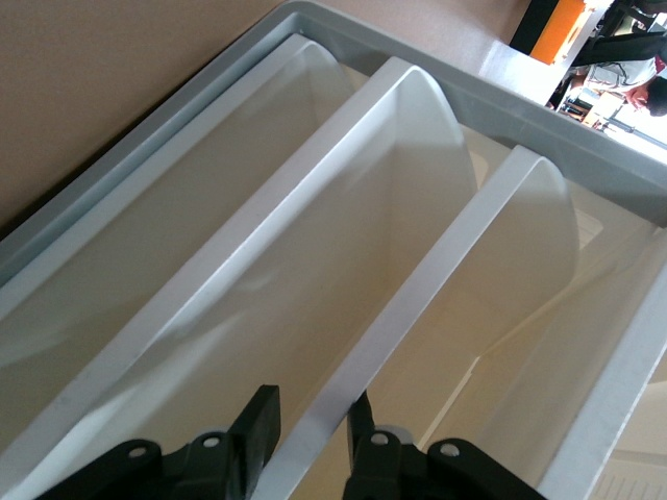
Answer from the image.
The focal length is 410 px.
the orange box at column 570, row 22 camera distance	51.7 centimetres
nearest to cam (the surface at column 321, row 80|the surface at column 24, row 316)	the surface at column 24, row 316
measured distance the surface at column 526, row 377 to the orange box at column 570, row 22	52.2 centimetres
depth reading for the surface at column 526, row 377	20.3 centimetres
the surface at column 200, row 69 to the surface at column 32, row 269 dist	12.2 centimetres
